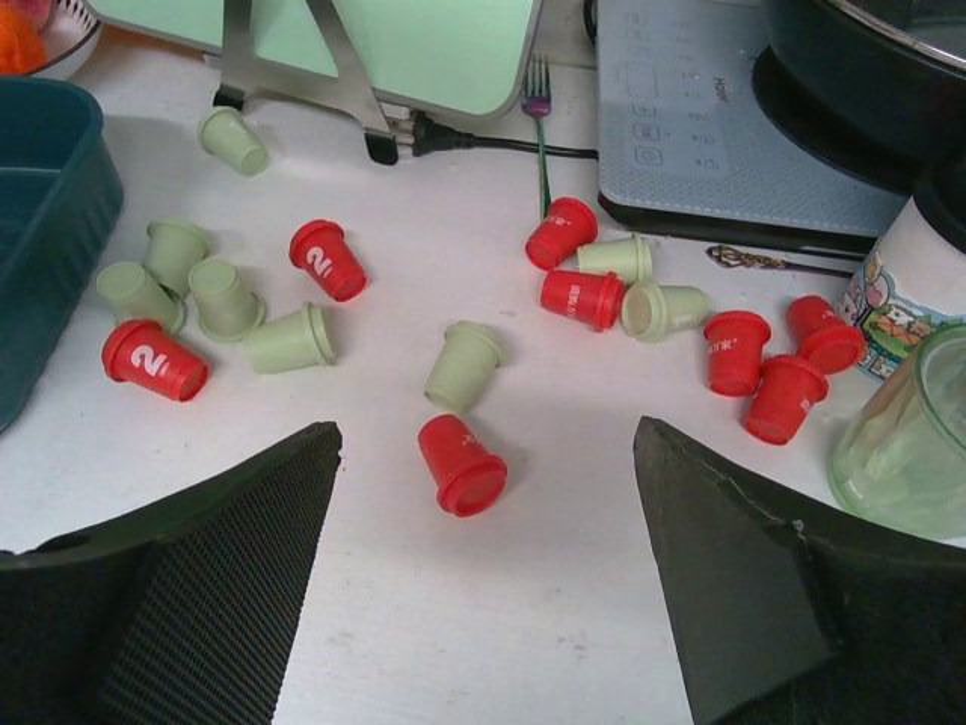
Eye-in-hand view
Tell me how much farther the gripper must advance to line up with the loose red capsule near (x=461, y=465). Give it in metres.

Around 0.057 m to go.

